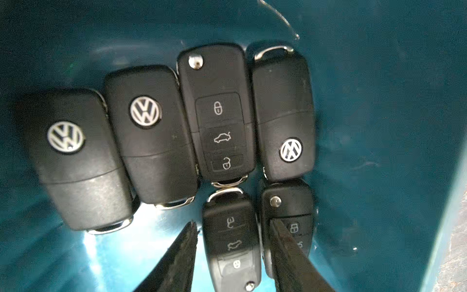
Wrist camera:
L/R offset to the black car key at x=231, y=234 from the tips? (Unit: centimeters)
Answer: 0.1 cm to the left
